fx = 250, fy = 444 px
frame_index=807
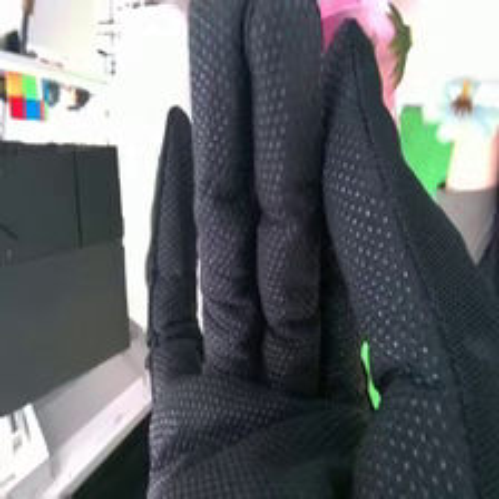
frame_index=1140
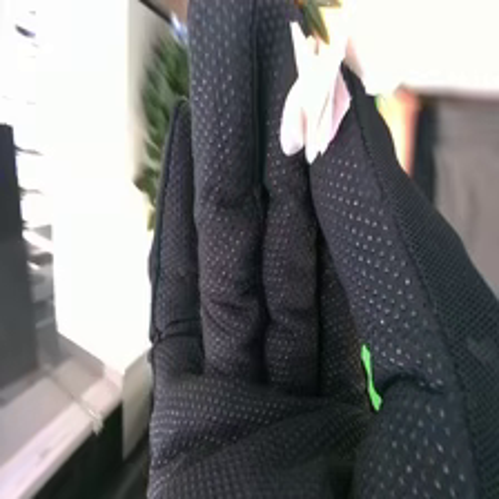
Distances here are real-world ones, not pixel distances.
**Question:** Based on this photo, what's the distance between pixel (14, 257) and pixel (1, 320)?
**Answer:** 3 inches

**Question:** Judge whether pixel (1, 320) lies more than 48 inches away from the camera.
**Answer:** no

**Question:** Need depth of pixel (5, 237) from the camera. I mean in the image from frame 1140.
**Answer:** 23 inches, roughly.

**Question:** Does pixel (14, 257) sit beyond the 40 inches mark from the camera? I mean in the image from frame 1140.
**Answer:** no

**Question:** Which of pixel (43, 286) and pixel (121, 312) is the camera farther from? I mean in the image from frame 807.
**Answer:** Pixel (121, 312) is the more distant one.

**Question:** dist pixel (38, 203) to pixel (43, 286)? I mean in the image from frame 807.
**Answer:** They're about 5 inches apart.

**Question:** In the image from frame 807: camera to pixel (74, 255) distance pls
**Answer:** Roughly 26 inches from the viewpoint.

